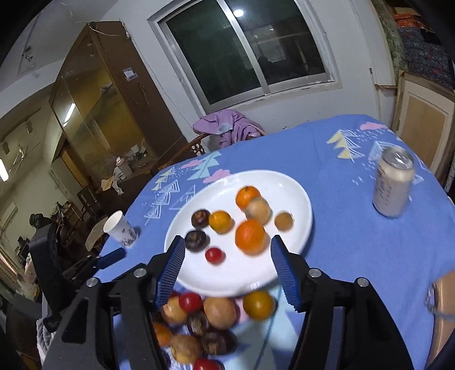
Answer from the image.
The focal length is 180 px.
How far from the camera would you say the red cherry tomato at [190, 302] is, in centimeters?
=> 18.0 centimeters
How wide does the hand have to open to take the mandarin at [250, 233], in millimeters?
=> 47 millimeters
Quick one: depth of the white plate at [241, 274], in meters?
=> 0.226 meters
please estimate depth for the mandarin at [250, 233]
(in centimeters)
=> 22.3 centimeters
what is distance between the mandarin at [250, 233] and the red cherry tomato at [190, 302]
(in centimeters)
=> 11.8 centimeters
